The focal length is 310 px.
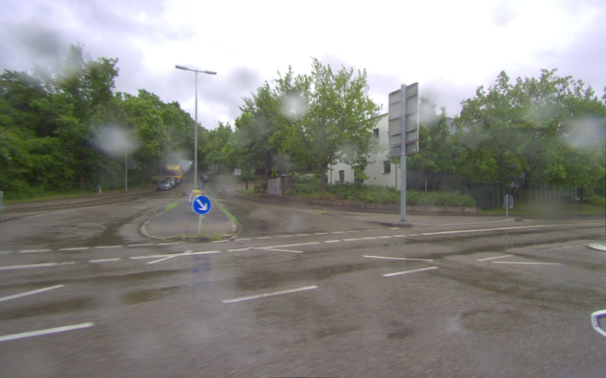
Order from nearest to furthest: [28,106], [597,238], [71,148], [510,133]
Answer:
[597,238]
[510,133]
[71,148]
[28,106]

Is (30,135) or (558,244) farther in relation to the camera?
(30,135)

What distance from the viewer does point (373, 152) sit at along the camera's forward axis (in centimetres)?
3575

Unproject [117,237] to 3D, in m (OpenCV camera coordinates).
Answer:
(-5.56, 1.30, 9.18)

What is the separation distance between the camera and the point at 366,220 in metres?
14.5

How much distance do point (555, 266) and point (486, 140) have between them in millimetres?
27700

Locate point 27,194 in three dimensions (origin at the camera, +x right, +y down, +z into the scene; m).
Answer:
(-21.57, 0.23, 24.11)

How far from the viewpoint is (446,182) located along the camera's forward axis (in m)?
35.8

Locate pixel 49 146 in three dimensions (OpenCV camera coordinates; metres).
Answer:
(-21.40, -3.63, 25.94)

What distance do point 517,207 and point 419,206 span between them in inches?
366

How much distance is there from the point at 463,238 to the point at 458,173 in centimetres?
2638

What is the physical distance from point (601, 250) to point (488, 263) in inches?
183

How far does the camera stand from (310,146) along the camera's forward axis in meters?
31.4

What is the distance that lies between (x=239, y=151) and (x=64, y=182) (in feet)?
58.5

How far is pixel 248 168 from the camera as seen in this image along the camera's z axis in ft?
164

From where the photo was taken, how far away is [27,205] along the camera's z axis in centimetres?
2003

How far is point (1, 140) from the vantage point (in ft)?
68.4

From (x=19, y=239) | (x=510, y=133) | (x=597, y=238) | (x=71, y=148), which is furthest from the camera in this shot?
(x=71, y=148)

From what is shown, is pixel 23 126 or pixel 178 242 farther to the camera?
pixel 23 126

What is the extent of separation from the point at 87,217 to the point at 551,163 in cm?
3010

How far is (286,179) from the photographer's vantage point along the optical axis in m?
35.5

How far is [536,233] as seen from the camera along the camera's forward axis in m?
11.3

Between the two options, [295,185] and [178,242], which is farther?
[295,185]
